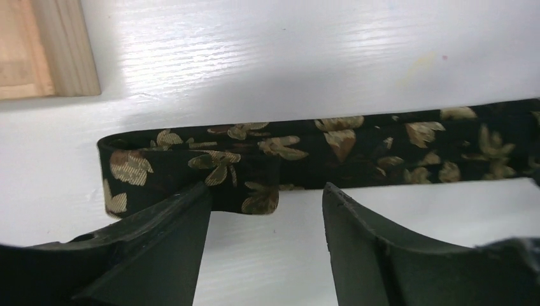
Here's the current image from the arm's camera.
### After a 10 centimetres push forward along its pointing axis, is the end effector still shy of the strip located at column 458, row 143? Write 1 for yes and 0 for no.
0

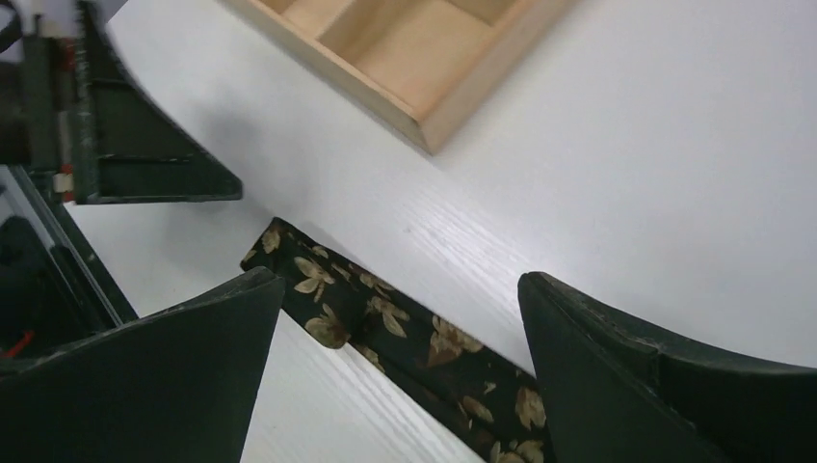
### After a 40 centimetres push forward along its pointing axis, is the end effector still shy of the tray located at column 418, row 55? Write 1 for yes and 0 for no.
0

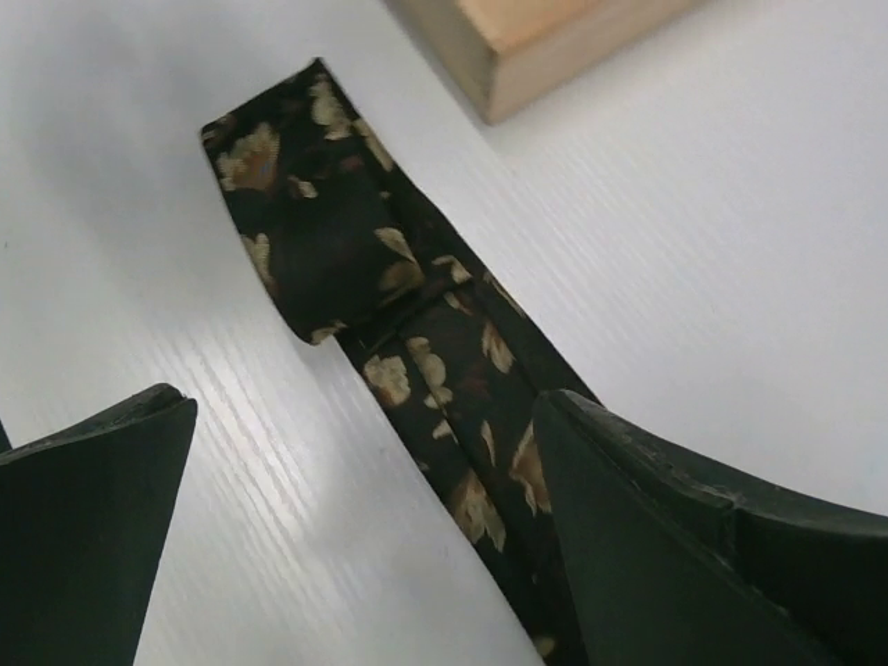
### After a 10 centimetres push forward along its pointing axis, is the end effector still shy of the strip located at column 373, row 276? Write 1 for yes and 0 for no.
0

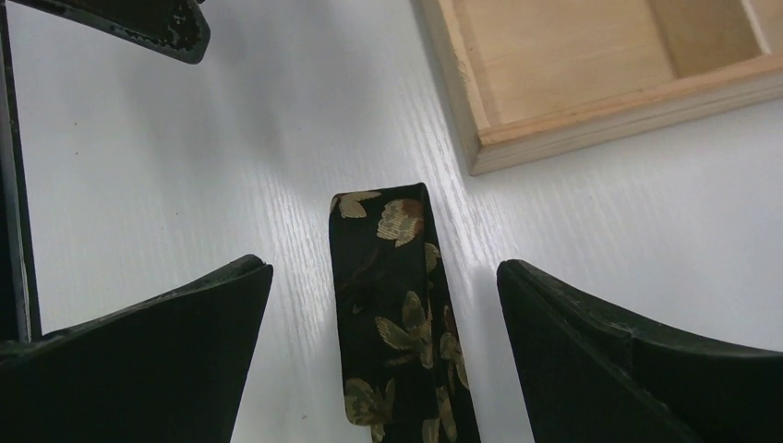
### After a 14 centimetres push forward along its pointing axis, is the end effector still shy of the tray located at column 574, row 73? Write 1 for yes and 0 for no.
0

